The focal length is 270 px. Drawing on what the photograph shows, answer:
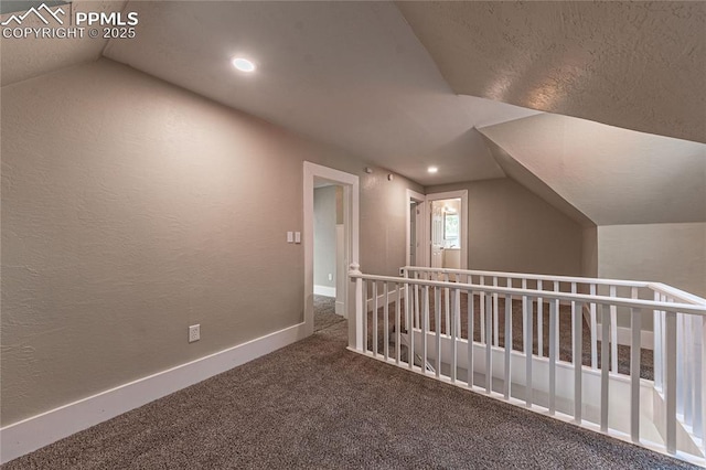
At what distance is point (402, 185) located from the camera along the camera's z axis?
479cm

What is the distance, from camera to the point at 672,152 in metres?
2.02

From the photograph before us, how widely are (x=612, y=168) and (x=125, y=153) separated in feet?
12.1

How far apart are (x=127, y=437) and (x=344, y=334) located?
1905 millimetres

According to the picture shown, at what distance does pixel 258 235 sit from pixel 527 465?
2355 mm

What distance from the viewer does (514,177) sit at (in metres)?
4.16

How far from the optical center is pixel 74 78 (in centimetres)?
152

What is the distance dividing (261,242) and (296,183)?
0.72 m

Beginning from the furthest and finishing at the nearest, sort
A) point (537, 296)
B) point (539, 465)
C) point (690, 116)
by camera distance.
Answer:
point (537, 296)
point (539, 465)
point (690, 116)

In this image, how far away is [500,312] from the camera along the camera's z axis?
396cm

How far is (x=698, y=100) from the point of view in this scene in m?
0.91

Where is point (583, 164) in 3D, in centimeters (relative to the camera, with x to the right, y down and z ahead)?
(204, -62, 239)

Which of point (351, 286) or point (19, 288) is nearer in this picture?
point (19, 288)

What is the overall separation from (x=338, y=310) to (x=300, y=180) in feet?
6.59

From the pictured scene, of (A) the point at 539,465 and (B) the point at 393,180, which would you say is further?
(B) the point at 393,180

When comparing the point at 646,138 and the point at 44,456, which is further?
the point at 646,138

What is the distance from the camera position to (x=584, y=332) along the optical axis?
3143mm

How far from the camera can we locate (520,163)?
2748 millimetres

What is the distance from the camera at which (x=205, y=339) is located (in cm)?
212

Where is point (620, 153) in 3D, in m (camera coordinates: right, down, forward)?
(2.16, -0.66, 2.19)

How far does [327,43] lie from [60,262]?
189 centimetres

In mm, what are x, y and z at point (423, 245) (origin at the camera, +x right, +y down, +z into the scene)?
(1453, 217, 5609)

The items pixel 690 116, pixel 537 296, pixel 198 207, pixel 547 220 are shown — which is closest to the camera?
pixel 690 116
